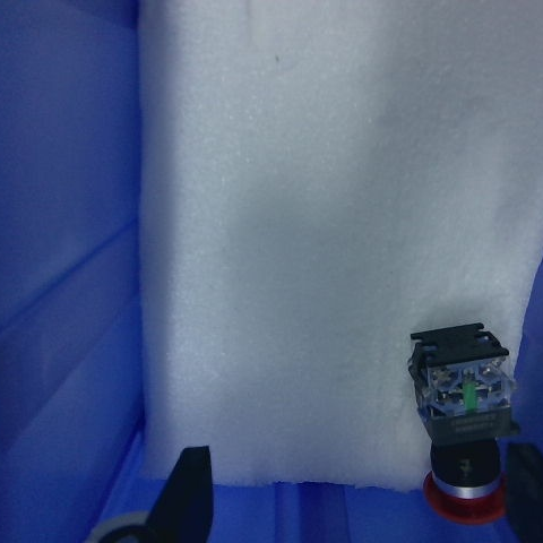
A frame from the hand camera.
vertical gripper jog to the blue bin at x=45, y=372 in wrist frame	Up by 0.03 metres.
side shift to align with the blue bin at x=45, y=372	Left by 0.09 metres.
